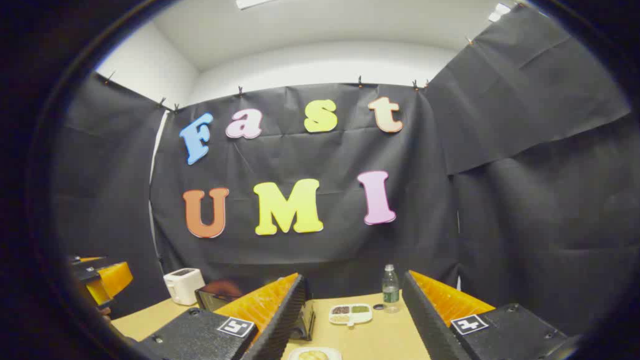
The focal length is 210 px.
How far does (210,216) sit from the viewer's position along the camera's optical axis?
97.5 cm

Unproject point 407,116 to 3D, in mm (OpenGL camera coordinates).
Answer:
(538, 472, -1129)

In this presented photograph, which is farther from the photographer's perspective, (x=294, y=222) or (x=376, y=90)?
(x=376, y=90)

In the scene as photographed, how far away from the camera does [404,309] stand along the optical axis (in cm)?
53.7

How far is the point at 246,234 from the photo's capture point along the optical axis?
0.951 meters

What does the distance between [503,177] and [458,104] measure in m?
0.543

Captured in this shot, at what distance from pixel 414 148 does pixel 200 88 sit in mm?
1785

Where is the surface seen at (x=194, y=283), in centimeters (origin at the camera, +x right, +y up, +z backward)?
(-64.9, -53.9, -71.4)

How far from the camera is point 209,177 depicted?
1.039 metres

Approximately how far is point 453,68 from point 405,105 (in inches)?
17.82

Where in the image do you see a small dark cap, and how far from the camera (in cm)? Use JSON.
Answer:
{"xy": [379, 307], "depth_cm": 60.4}

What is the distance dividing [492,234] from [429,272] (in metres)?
0.419

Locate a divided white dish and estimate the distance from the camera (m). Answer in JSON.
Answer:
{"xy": [350, 313], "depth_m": 0.572}

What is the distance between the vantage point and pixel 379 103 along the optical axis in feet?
3.866

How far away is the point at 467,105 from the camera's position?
760 millimetres

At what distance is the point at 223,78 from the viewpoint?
1373 mm

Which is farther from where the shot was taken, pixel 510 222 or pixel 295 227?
pixel 295 227

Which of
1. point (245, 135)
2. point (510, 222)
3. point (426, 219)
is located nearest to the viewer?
point (510, 222)

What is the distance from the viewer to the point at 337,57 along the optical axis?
144.4 centimetres
